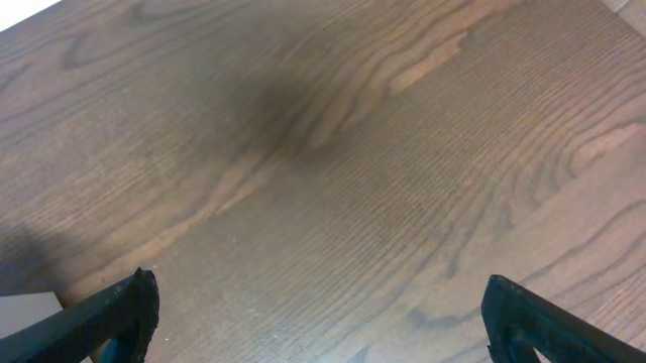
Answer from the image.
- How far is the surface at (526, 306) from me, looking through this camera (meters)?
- 0.076 m
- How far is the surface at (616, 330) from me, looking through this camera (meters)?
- 0.292 m
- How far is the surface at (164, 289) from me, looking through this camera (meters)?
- 0.309 m
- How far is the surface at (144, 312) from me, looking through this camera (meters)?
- 0.089 m
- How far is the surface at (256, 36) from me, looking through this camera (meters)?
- 0.384 m
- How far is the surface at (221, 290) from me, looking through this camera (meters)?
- 0.307 m
